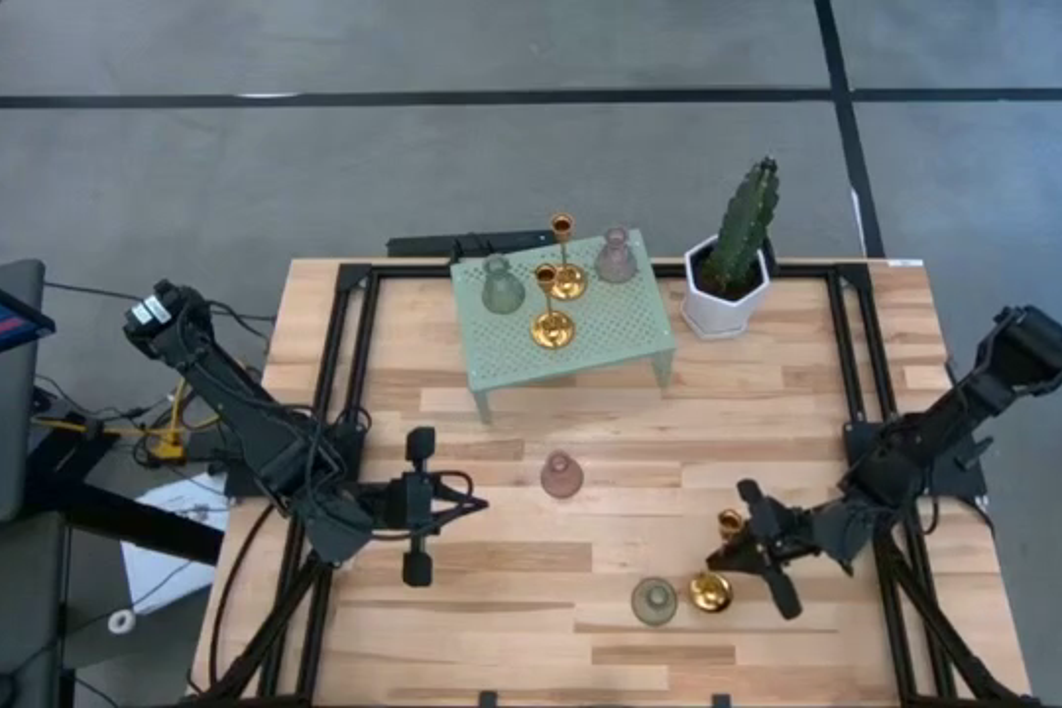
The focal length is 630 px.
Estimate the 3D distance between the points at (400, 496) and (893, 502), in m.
0.592
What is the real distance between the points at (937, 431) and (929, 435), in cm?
1.0
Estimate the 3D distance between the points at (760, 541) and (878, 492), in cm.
16.7
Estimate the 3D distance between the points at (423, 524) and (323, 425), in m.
0.308
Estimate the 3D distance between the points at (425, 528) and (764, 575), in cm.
43.7
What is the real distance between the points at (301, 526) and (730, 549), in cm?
53.5
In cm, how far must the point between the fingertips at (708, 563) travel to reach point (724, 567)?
2.2
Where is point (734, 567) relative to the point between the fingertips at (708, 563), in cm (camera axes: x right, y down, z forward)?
3.1, 0.0, -1.6
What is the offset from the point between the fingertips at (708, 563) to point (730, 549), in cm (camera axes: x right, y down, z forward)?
2.7, -2.3, -1.2
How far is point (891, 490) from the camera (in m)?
0.778
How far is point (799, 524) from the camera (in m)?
0.812
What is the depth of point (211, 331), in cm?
80.2
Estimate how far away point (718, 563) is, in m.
0.846
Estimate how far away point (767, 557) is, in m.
0.821
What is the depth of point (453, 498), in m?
0.745
